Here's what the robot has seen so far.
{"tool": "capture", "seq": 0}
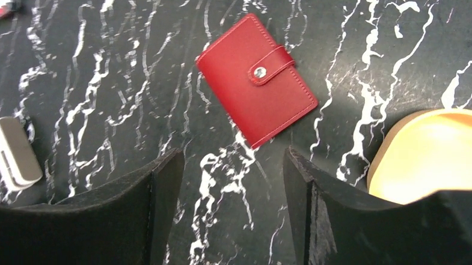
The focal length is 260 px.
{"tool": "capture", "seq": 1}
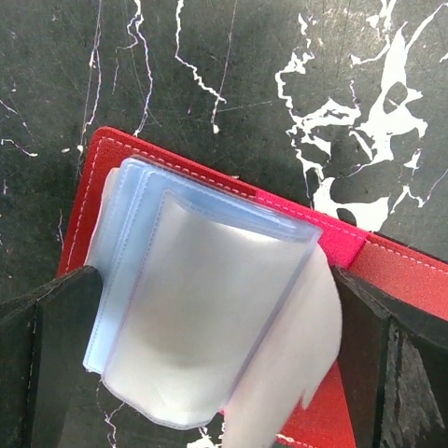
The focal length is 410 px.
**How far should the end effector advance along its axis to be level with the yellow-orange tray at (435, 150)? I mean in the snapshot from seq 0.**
About 3.1 centimetres.

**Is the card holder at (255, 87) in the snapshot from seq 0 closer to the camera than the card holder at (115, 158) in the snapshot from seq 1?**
Nope.

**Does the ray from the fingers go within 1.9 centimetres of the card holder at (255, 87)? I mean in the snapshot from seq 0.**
Nope.

